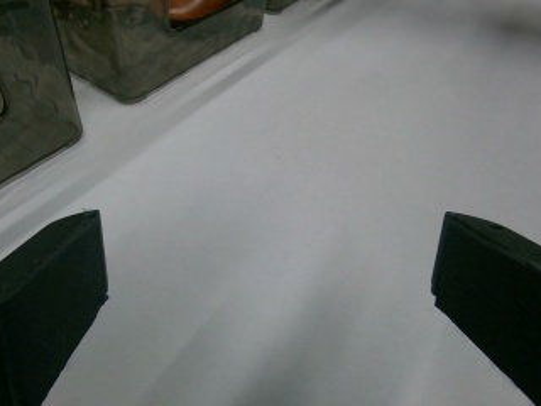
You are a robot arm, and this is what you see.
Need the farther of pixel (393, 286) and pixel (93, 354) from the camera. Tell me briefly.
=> Pixel (393, 286).
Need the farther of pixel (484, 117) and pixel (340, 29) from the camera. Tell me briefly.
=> Pixel (340, 29).
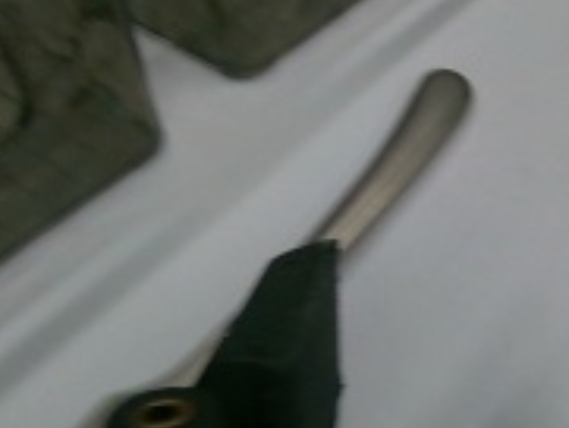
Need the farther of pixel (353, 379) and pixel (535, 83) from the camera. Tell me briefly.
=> Pixel (535, 83).
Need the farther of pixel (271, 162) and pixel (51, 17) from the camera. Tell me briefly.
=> Pixel (271, 162).
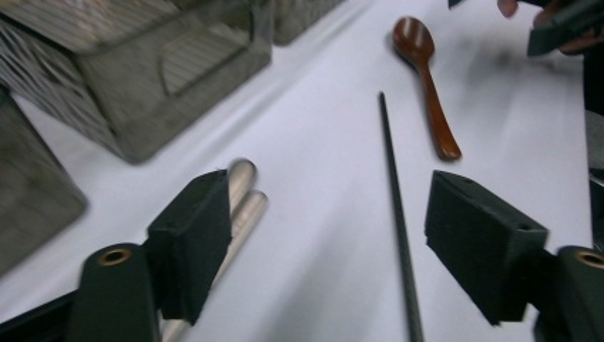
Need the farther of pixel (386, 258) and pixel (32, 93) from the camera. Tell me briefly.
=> Pixel (32, 93).
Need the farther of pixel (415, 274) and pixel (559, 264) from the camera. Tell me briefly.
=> Pixel (415, 274).
